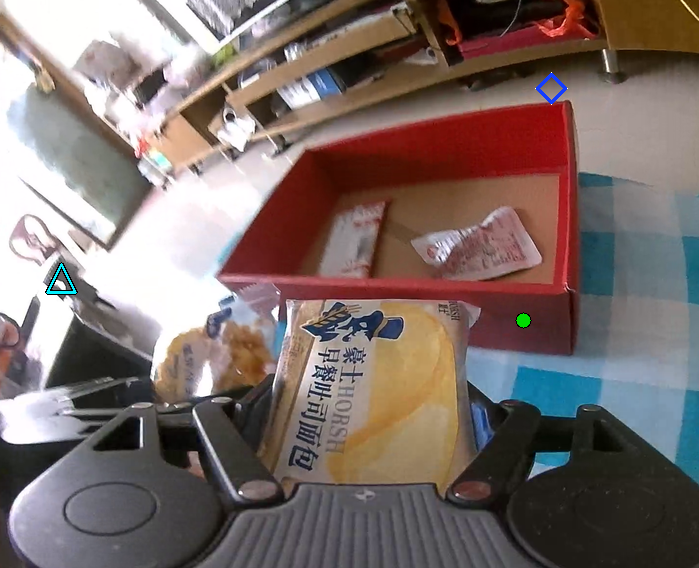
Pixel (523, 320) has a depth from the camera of 17.5 cm.
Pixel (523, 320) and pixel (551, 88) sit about 82.6 cm from each other.
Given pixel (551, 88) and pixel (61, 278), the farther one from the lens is pixel (61, 278).
